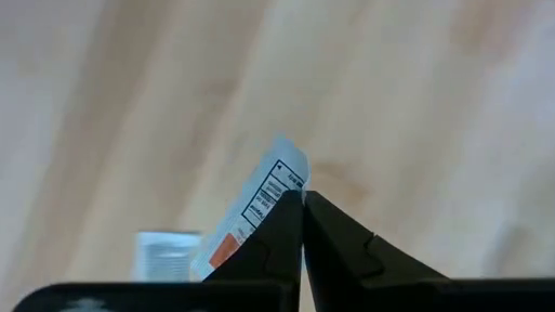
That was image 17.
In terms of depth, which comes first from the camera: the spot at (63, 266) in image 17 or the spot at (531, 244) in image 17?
The spot at (63, 266) in image 17.
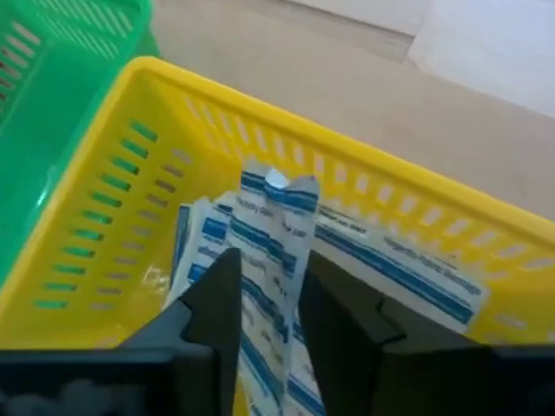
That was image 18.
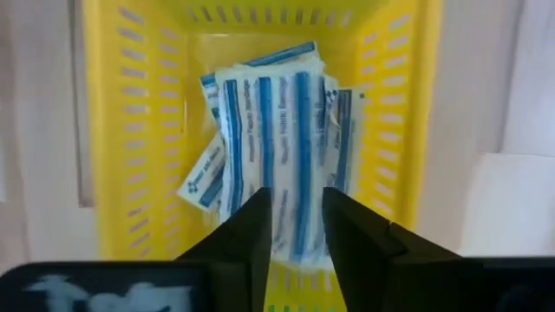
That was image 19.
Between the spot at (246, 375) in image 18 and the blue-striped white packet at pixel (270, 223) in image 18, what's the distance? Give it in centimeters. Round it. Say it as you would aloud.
Five centimetres.
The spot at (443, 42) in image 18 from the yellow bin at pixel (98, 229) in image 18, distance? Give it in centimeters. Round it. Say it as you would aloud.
Sixteen centimetres.
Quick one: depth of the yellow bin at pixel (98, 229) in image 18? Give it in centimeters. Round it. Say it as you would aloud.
Fourteen centimetres.
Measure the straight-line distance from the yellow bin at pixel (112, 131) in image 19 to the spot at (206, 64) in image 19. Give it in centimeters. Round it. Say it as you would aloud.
Six centimetres.
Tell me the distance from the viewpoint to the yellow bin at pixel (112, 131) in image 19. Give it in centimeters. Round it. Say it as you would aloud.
Ten centimetres.
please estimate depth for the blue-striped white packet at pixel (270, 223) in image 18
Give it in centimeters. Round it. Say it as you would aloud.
Twelve centimetres.
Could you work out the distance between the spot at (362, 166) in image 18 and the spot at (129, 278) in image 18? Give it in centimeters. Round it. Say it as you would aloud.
Eleven centimetres.
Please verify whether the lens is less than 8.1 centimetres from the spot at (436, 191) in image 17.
No.
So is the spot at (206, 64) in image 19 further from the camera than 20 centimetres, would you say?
No.
